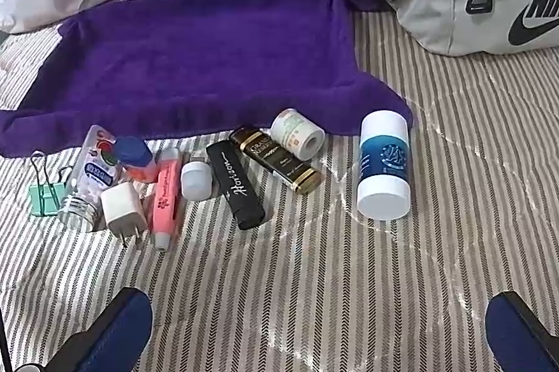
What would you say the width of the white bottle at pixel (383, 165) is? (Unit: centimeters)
About 3.4 centimeters
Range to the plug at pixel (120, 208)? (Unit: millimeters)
About 250 millimeters
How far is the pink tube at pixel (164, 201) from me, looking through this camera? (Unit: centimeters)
About 26.8 centimeters
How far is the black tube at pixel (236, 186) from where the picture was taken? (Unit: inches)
About 10.9 inches
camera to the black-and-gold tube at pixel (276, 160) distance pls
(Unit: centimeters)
About 29.1 centimeters
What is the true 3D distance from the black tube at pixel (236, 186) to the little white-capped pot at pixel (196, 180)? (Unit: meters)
About 0.029 meters
